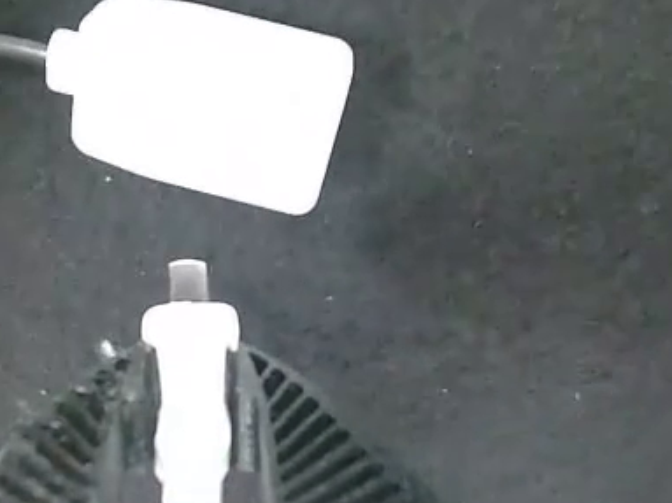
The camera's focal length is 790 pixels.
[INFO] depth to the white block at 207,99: 14 centimetres
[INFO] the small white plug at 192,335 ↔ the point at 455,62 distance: 8 centimetres
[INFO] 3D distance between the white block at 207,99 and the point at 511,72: 6 centimetres
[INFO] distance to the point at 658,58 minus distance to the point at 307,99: 2 centimetres
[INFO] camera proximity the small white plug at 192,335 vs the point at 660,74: the small white plug at 192,335
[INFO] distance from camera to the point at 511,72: 16 centimetres
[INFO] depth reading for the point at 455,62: 16 centimetres
